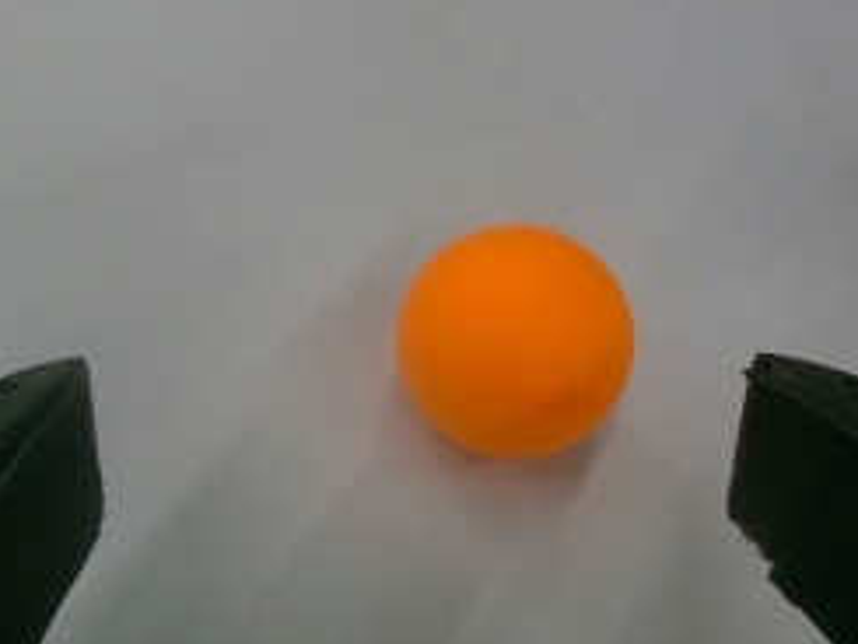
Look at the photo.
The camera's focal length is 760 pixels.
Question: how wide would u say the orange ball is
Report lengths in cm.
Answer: 3.7 cm.

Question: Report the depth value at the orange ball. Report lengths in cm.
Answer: 11.6 cm.

